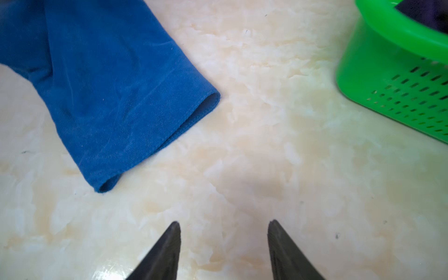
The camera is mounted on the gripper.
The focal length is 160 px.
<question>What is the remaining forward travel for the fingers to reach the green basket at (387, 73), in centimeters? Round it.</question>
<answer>8 centimeters</answer>
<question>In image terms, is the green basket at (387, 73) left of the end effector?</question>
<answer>no</answer>
